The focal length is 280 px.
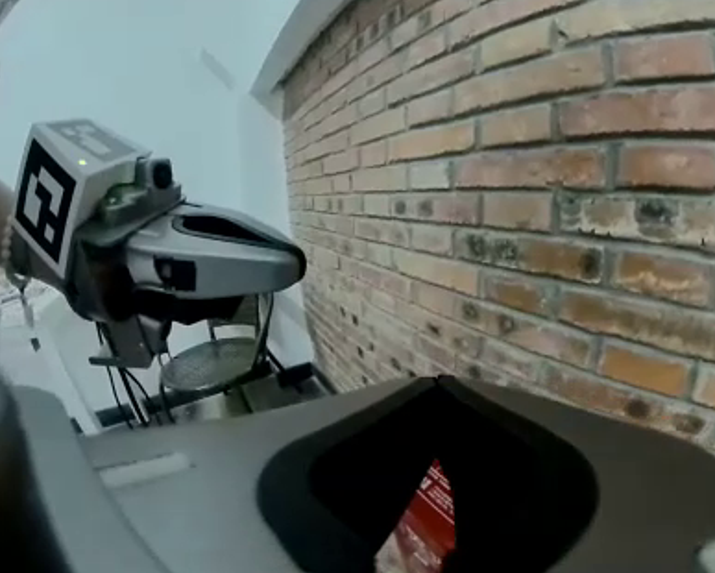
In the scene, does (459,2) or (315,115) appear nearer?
(459,2)

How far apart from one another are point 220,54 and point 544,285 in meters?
1.559

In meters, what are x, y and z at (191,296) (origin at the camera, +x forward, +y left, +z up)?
(0.167, 0.100, -0.008)

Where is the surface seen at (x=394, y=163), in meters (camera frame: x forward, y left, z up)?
(0.540, -0.068, 0.254)

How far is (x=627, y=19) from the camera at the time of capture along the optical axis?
11.6 centimetres

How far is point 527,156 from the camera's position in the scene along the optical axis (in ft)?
0.932

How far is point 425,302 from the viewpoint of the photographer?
21.94 inches

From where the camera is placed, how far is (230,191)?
1.218 m

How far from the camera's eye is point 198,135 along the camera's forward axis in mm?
1116

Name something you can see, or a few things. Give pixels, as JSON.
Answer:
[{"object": "red box", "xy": [429, 511]}]

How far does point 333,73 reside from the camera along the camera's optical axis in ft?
2.271

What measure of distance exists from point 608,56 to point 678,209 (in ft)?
0.618

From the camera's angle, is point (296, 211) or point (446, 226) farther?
point (296, 211)

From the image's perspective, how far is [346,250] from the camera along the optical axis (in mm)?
833

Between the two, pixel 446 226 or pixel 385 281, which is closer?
pixel 446 226

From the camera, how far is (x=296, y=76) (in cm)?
96.6

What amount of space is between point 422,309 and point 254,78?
3.664ft

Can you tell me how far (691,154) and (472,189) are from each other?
298 millimetres
